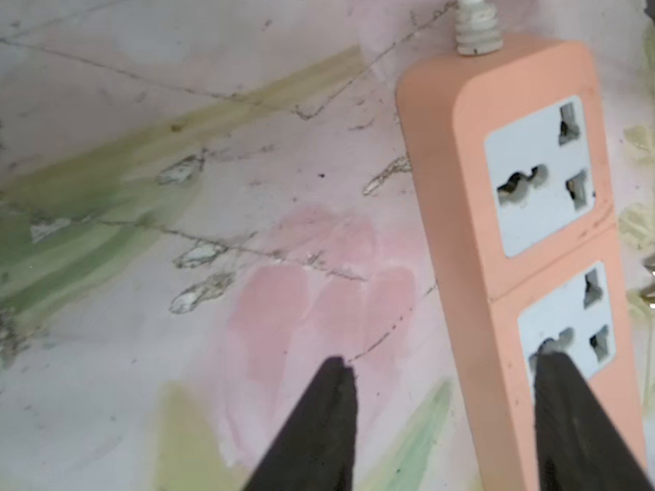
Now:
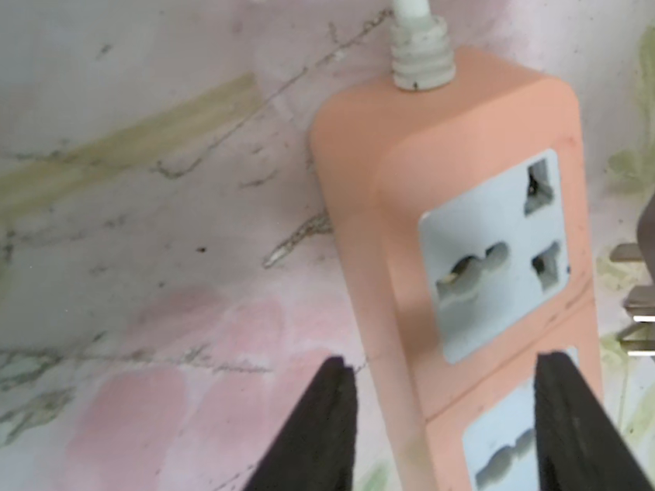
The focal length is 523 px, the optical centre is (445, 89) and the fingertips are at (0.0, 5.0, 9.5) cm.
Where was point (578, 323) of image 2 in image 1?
[604, 242]
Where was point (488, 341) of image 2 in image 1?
[536, 244]
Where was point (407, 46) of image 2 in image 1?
[468, 22]
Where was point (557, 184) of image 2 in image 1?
[582, 124]
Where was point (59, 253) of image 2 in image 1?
[232, 167]
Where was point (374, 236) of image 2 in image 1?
[445, 164]
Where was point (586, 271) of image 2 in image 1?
[608, 201]
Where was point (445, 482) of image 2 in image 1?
[505, 358]
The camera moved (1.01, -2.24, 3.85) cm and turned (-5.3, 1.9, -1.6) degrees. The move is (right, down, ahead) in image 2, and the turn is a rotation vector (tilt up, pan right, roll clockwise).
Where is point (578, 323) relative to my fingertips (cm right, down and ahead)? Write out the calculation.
Match in image 1: (604, 242)
Lens distortion: small
Corrected for the turn = (604, 242) rotated by (5.3, -1.9, 1.6) degrees = (578, 194)
Disparity in y = 194 - 323 = -129 px
Pixels from centre = 194 - 89 = 105 px
Depth = (focal length * move down - pixels from centre * move ahead) / disparity = (523 * (-2.24) - 105 * 3.85) / (-129) = (-1171.52 - 404.25) / (-129) = -1575.77 / (-129) = 12.2 cm
Right of the camera ~ 3.1 cm
Down from the camera ~ 5.1 cm
From the fingertips = (right, down, depth) - fingertips = (3.1, 5.1, 12.2) - (0.0, 5.0, 9.5) = (3.1, 0.1, 2.7) cm
Would the fingertips close on that exact spot? no
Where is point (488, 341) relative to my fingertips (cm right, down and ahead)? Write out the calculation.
Match in image 1: (536, 244)
Lens distortion: small
Corrected for the turn = (536, 244) rotated by (5.3, -1.9, 1.6) degrees = (513, 194)
Disparity in y = 194 - 341 = -147 px
Pixels from centre = 194 - 89 = 105 px
Depth = (focal length * move down - pixels from centre * move ahead) / disparity = (523 * (-2.24) - 105 * 3.85) / (-147) = (-1171.52 - 404.25) / (-147) = -1575.77 / (-147) = 10.7 cm
Right of the camera ~ 0.9 cm
Down from the camera ~ 4.8 cm
From the fingertips = (right, down, depth) - fingertips = (0.9, 4.8, 10.7) - (0.0, 5.0, 9.5) = (0.9, -0.2, 1.2) cm
Would the fingertips close on that exact spot? maybe
